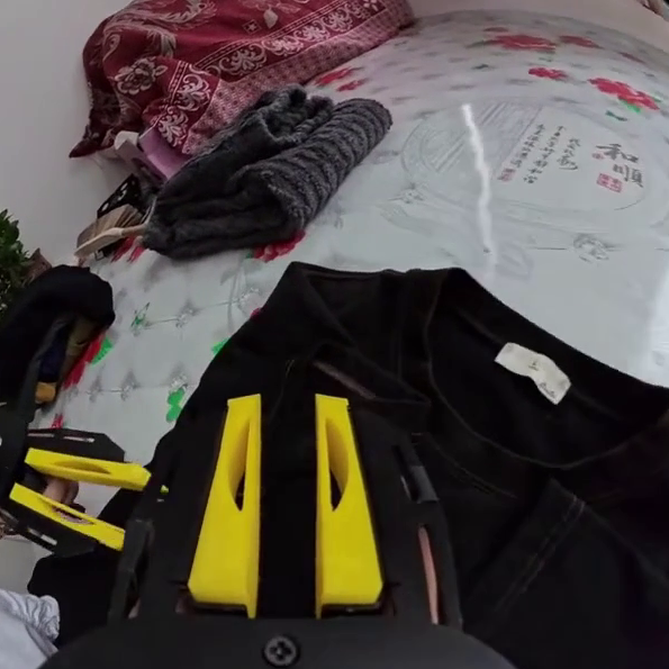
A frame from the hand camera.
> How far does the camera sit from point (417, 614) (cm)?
Maybe 4.6cm.
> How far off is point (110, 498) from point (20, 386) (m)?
I get 0.412m.
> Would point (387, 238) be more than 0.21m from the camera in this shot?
Yes
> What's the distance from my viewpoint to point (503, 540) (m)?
About 0.152m.
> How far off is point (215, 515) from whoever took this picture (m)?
0.064m.
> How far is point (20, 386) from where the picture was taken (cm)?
44.6cm, roughly.
